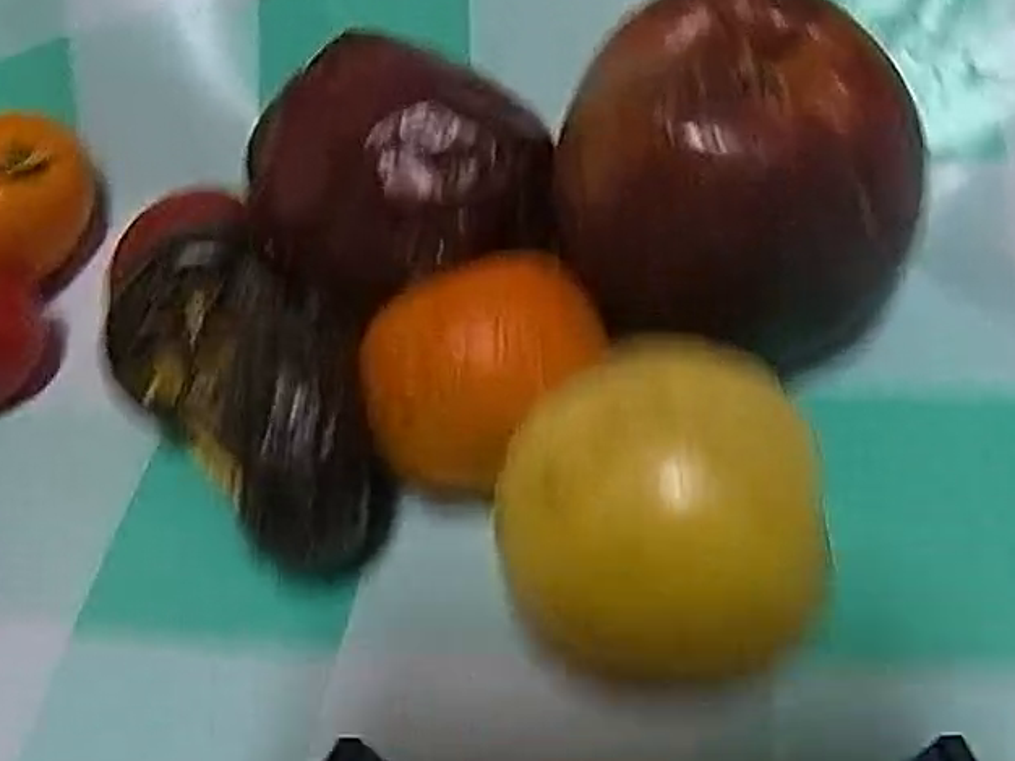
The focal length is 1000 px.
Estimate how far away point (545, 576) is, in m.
0.118
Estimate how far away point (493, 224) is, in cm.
16.2
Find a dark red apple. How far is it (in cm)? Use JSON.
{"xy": [738, 169], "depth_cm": 13.9}
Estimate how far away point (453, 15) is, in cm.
20.2
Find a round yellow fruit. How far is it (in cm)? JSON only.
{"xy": [657, 507], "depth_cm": 11.3}
